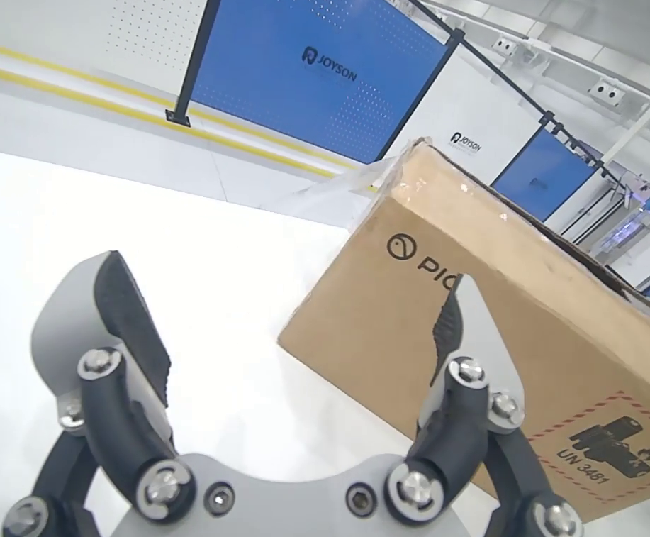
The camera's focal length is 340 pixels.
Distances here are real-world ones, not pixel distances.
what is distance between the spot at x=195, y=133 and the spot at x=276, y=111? 53 cm.
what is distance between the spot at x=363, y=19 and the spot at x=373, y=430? 222 cm.
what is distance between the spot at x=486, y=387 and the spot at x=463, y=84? 285 cm.
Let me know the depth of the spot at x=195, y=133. 186 cm.
